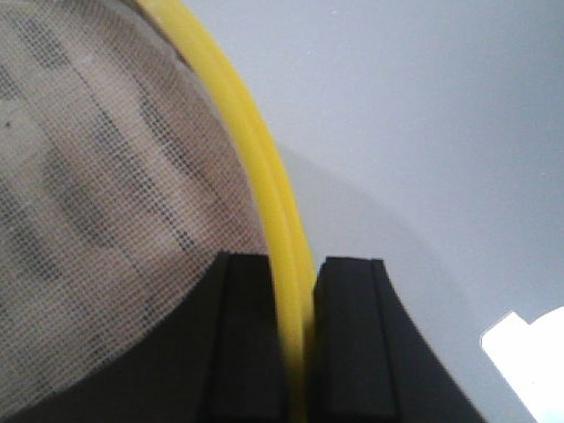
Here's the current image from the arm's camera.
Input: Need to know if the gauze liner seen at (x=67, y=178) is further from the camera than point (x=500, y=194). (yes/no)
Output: No
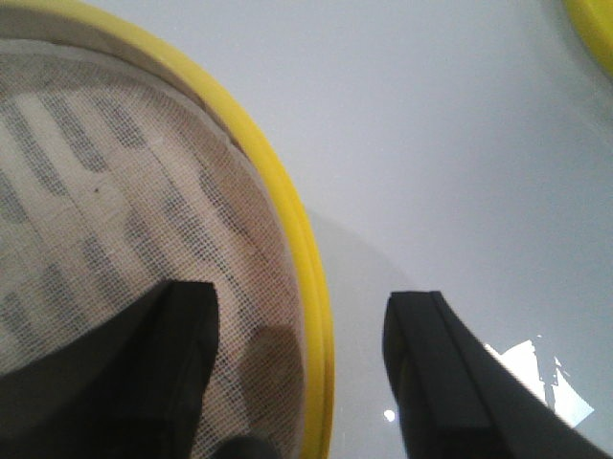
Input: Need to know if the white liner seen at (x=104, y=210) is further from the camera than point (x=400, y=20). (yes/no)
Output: No
